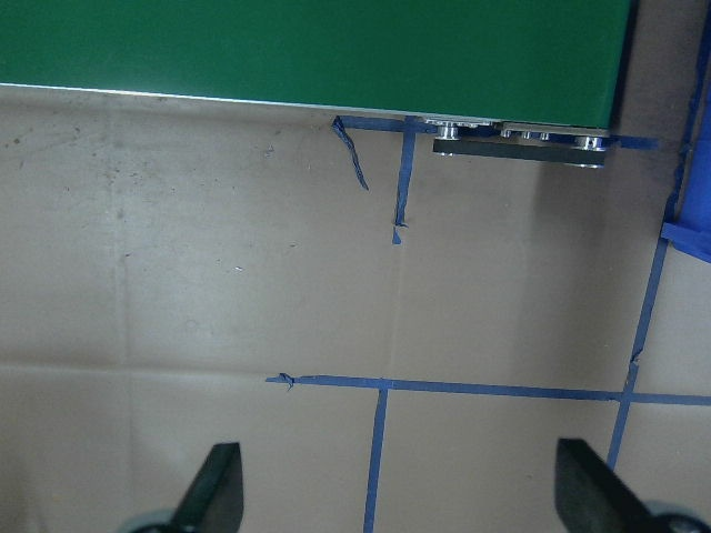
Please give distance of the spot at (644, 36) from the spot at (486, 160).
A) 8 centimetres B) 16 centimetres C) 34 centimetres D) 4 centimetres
B

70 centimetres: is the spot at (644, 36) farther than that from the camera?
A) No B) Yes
A

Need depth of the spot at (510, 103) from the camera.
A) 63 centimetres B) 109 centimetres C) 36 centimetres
C

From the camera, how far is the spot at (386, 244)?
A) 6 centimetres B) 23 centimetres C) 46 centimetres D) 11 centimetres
C

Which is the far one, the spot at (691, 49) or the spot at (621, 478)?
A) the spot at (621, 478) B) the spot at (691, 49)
A

